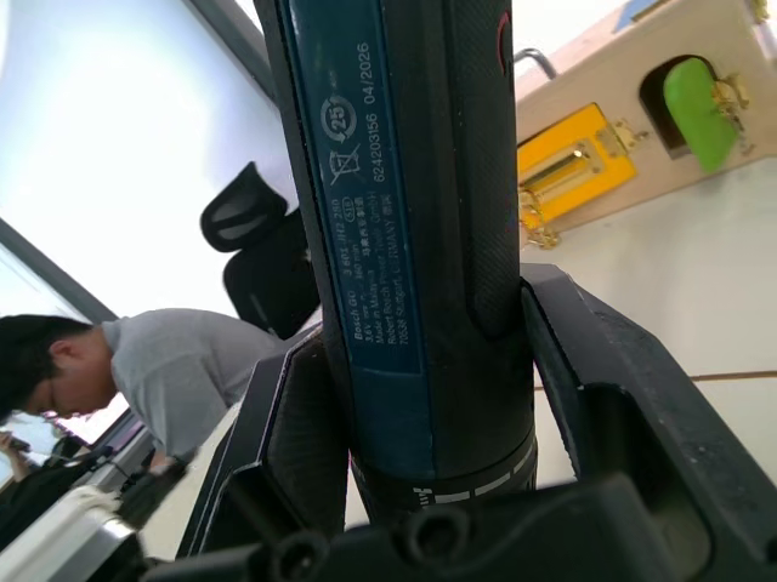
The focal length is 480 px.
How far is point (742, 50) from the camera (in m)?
0.287
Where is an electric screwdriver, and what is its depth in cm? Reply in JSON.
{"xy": [395, 87], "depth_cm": 5.6}
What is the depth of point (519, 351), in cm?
7.6
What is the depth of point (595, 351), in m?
0.061
